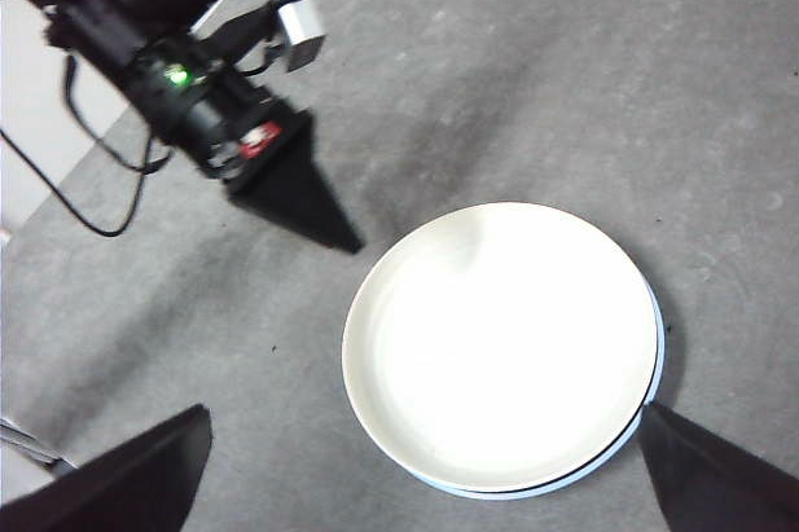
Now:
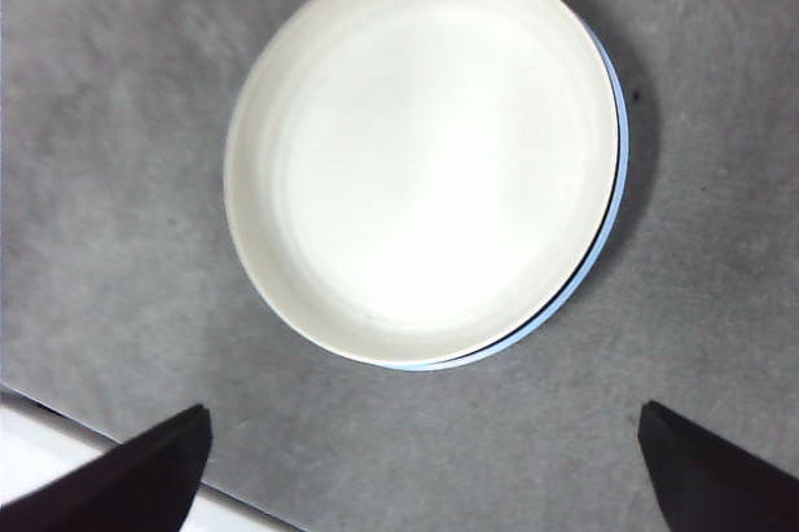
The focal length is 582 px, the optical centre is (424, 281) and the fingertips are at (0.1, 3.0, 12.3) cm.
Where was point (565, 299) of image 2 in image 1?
[601, 463]
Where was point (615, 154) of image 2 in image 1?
[654, 357]
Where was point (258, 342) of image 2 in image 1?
[324, 459]
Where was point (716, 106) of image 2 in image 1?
[729, 347]
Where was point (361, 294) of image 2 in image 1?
[429, 431]
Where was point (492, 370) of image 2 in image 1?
[530, 519]
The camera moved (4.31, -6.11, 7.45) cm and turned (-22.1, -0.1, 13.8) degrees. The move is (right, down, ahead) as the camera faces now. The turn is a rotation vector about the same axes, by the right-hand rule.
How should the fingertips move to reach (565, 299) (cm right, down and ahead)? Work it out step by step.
Same point in image 1: (601, 463)
Lens distortion: small
With the camera's turn undone = (601, 463) rotated by (22.1, 0.1, -13.8) degrees = (607, 189)
Disparity in y = 189 − 299 = -110 px
Pixels from centre = 189 − 281 = -92 px
Depth = (focal length × move down − pixels from centre × move ahead) / disparity = (582 × (-6.11) − (-92) × 7.45) / (-110) = (-3556.02 − (-685.4)) / (-110) = -2870.62 / (-110) = 26.1 cm
Right of the camera = (x − centre x) × depth / focal length = (565 − 424) × 26.1 / 582 = 6.3 cm
Down from the camera = (y − centre y) × depth / focal length = (299 − 281) × 26.1 / 582 = 0.8 cm
From the fingertips = (right, down, depth) − fingertips = (6.3, 0.8, 26.1) − (0.1, 3.0, 12.3) = (6.2, -2.2, 13.8) cm
Is that point where the fingertips would close? no
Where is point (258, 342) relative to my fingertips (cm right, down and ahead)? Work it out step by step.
Same point in image 1: (324, 459)
Lens distortion: small
With the camera's turn undone = (324, 459) rotated by (22.1, 0.1, -13.8) degrees = (347, 249)
Disparity in y = 249 − 342 = -93 px
Pixels from centre = 249 − 281 = -32 px
Depth = (focal length × move down − pixels from centre × move ahead) / disparity = (582 × (-6.11) − (-32) × 7.45) / (-93) = (-3556.02 − (-238.4)) / (-93) = -3317.62 / (-93) = 35.7 cm
Right of the camera = (x − centre x) × depth / focal length = (258 − 424) × 35.7 / 582 = -10.2 cm
Down from the camera = (y − centre y) × depth / focal length = (342 − 281) × 35.7 / 582 = 3.7 cm
From the fingertips = (right, down, depth) − fingertips = (-10.2, 3.7, 35.7) − (0.1, 3.0, 12.3) = (-10.3, 0.7, 23.4) cm
Is that point where the fingertips would close? no
